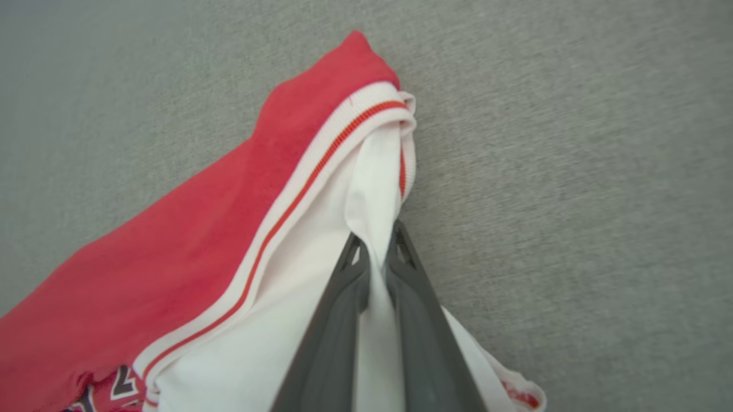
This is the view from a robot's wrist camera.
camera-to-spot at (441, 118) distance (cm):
13
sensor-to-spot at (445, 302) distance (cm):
11
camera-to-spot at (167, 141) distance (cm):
17
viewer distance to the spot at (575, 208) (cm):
11
